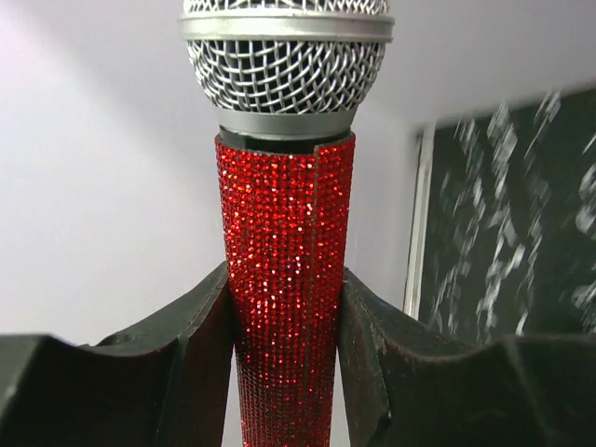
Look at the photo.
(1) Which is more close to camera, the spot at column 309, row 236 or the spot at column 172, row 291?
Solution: the spot at column 309, row 236
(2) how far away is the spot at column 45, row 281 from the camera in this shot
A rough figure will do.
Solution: 31 cm
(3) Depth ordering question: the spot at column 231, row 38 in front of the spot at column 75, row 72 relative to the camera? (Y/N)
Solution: Y
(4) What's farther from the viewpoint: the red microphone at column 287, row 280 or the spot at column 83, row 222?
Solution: the spot at column 83, row 222
